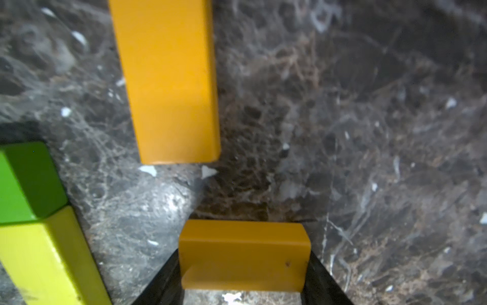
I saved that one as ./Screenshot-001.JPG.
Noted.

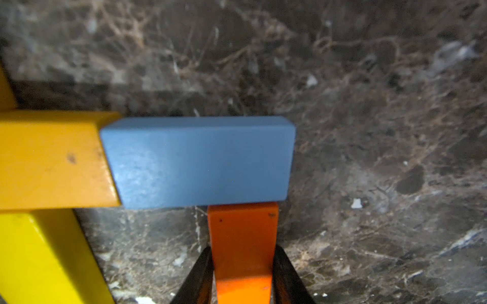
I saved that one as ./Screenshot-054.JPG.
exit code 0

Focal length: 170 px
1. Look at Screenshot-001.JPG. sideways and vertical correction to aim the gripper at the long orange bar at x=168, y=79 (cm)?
Left 2.5 centimeters, up 8.3 centimeters.
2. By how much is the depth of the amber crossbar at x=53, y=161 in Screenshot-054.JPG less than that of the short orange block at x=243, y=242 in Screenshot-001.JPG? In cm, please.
2.5 centimeters.
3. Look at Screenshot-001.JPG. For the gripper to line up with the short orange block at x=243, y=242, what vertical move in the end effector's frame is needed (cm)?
Up 2.0 centimeters.
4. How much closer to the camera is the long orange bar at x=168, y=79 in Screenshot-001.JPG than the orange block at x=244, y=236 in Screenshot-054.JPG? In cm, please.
2.1 centimeters.
